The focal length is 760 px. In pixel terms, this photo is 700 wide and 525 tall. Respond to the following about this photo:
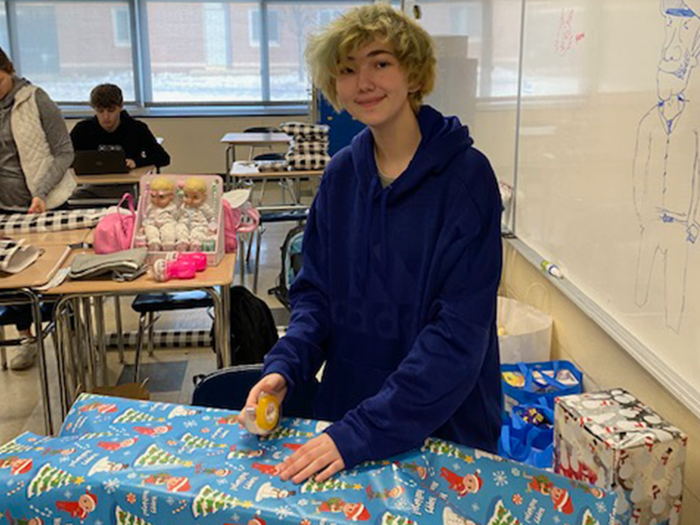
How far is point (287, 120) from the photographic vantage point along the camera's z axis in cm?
817

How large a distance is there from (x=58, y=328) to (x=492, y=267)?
78.0 inches

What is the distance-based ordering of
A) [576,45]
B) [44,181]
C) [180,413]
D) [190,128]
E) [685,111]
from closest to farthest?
1. [180,413]
2. [685,111]
3. [576,45]
4. [44,181]
5. [190,128]

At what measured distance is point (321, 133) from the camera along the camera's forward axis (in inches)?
192

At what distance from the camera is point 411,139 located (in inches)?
52.6

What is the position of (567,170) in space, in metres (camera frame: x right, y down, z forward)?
(0.67, -0.28, 2.35)

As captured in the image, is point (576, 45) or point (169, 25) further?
point (169, 25)

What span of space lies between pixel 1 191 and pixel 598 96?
2.53 meters

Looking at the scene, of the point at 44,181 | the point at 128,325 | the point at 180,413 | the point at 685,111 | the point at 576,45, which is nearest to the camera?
the point at 180,413

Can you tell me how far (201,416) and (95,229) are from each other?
1.79m

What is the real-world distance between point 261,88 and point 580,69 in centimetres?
665

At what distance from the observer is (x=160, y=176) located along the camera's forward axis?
2.67m

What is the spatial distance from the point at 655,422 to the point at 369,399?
2.72 feet

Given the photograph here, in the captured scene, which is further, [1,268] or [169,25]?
[169,25]

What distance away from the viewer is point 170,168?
8252 millimetres

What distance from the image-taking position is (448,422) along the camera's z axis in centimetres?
134

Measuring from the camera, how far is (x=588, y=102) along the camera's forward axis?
86.1 inches

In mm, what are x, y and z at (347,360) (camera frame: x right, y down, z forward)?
(-4, 179, 1389)

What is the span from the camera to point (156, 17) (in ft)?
26.9

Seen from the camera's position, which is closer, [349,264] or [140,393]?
[349,264]

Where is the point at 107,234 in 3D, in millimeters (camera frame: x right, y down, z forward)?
(-866, -100, 2718)

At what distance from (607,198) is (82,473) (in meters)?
1.55

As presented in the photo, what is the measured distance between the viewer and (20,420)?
312 centimetres
